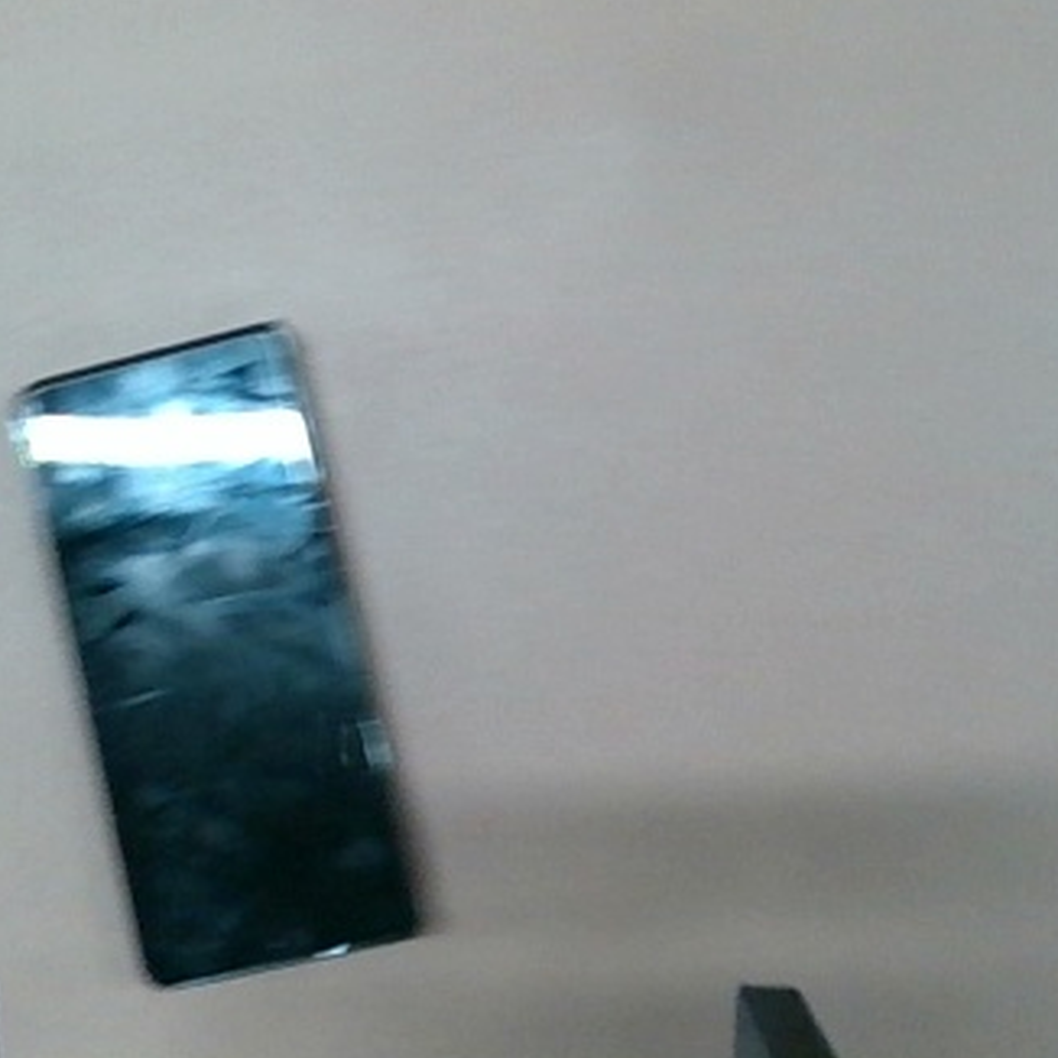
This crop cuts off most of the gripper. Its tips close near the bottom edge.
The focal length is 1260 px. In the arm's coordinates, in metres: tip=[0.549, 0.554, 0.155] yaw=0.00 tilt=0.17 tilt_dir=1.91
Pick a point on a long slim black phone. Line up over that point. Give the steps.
Long slim black phone: pixel (228, 653)
Spot straight below the gripper: (447, 820)
Error right in the picture ≈ -0.054 m
Error up in the picture ≈ 0.044 m
Picture right, in the arm's axes = (cos(yaw), sin(yaw)) = (cos(0.00), sin(0.00)) = (1.000, 0.000)
Picture up, in the arm's axes = (-sin(yaw), cos(yaw)) = (0.000, 1.000)
Move = error right × picture right + error up × picture up = -0.054 × (1.000, 0.000) + 0.044 × (0.000, 1.000) = (-0.054, 0.044) m
New position = tip + move = (0.549, 0.554) + (-0.054, 0.044) = (0.495, 0.598) m
Distance to move = √((-0.054)² + 0.044²) = 0.070 m
Lined up already (within 0.02 m)? 0.070 ≥ 0.02, so no
